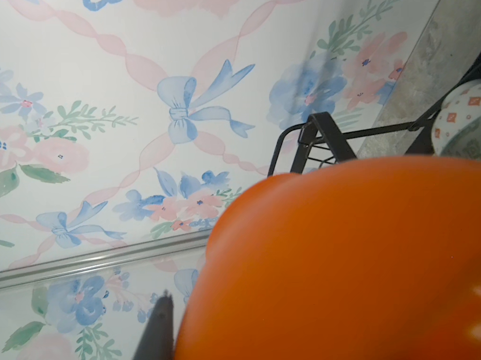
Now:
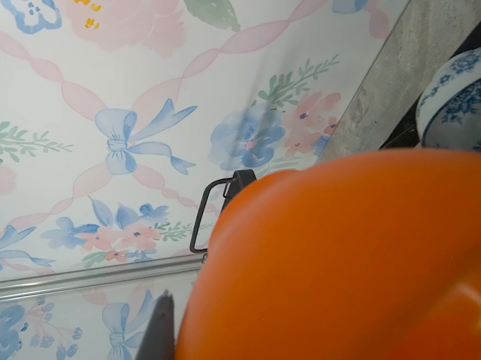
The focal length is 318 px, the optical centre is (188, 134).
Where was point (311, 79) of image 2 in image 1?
[373, 20]
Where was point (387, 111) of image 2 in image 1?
[465, 40]
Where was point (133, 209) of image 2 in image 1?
[196, 177]
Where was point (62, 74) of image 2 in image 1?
[126, 47]
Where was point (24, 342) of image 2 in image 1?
[107, 307]
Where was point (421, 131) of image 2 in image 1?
out of view
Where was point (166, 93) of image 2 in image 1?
[224, 54]
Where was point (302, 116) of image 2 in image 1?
[364, 62]
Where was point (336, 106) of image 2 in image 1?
[401, 47]
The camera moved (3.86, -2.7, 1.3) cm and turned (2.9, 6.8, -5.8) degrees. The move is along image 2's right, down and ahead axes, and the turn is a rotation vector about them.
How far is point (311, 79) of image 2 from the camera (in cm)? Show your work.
Match in image 1: (373, 20)
Lens distortion: small, but non-square pixels can throw off triangulation
Depth ≈ 48.8 cm
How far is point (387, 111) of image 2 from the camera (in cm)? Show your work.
Match in image 1: (465, 40)
Lens distortion: small, but non-square pixels can throw off triangulation
Depth ≈ 44.1 cm
